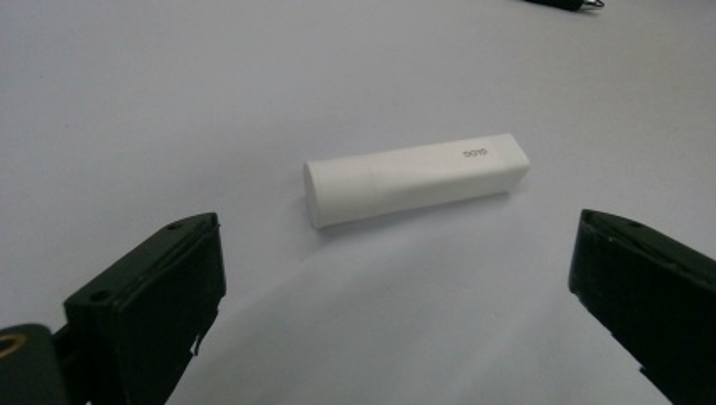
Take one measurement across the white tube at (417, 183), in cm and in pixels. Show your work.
Real span ~ 2.3 cm
Opposite edges: (413, 148), (421, 206)
Span in pixels = sqrt((421 - 413)**2 + (206 - 148)**2) = 59 px
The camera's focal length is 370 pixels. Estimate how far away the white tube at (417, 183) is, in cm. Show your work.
Distance from the camera = focal length * real span / span in pixels = 370 * 2.3 / 59 = 14.4 cm
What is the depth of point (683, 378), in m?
0.063
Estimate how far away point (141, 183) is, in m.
0.148
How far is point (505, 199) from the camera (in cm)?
16.2
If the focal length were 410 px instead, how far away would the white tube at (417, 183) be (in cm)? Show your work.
Distance from the camera = focal length * real span / span in pixels = 410 * 2.3 / 59 = 16.0 cm
